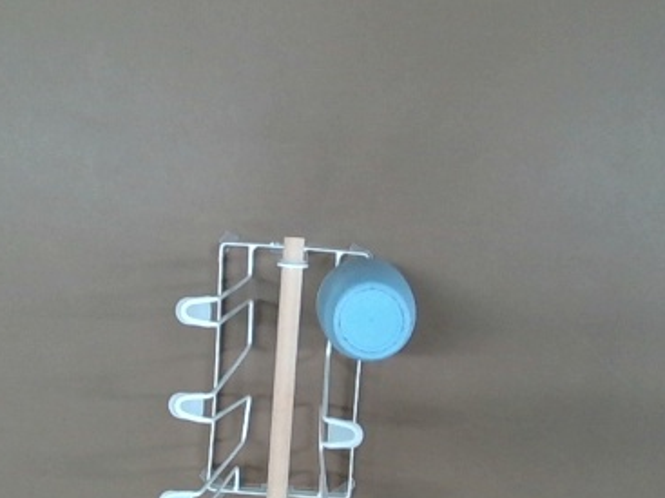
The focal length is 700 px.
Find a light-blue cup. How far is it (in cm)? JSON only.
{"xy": [368, 314], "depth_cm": 47.0}
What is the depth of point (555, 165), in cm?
61.6
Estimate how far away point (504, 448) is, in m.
0.65
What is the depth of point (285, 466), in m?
0.47
